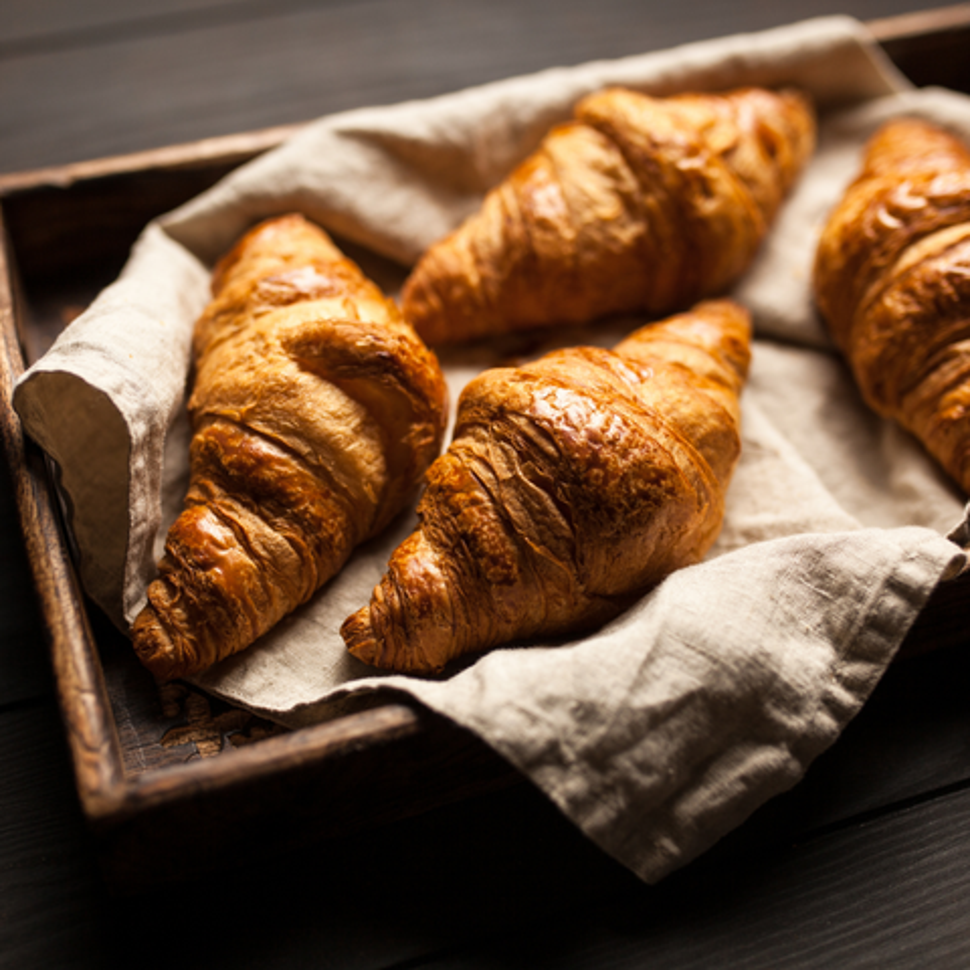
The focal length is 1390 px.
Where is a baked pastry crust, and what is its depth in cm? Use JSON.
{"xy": [285, 441], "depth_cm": 36.2}
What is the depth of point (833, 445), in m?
0.42
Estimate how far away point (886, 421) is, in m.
0.42
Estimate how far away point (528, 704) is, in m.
0.32
